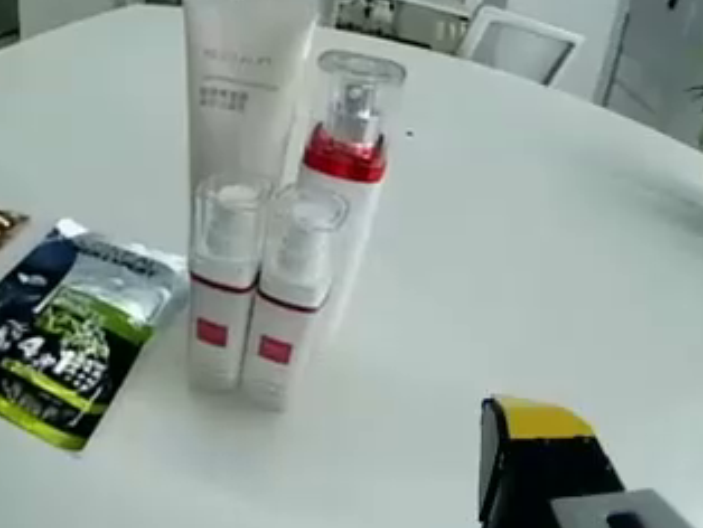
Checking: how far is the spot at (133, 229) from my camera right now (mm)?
328 mm
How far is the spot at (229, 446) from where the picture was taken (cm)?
22.1 cm
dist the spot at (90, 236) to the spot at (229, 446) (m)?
0.196 m
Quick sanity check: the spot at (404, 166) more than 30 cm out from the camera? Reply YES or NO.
YES
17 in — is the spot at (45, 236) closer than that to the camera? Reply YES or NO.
YES
